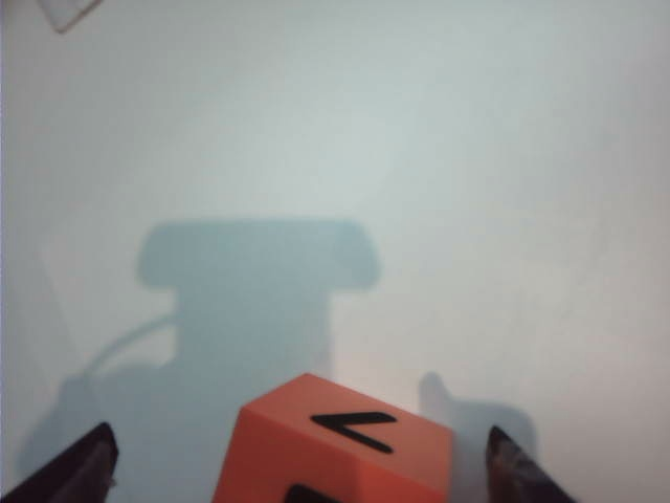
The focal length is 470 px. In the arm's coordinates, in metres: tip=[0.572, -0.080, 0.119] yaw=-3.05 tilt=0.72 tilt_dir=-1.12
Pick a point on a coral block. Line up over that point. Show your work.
Coral block: pixel (335, 445)
Where the gripper would land: (322, 428)
Gap right in the image ≈ 0.005 m
Gap up in the image ≈ -0.002 m
Image right, in the arm's axes = (cos(yaw), sin(yaw)) = (cos(-3.05), sin(-3.05)) = (-0.996, -0.091)
Image up, in the arm's axes = (-sin(yaw), cos(yaw)) = (0.091, -0.996)
Move = gap right × image right + gap up × image up = 0.005 × (-0.996, -0.091) + (-0.002) × (0.091, -0.996) = (-0.005, 0.002) m
Goal = tip + move = (0.572, -0.080) + (-0.005, 0.002) = (0.567, -0.078) m
Length of the move = √((-0.005)² + 0.002²) = 0.005 m
Already lined up (within 0.02 m)? 0.005 < 0.02, so yes
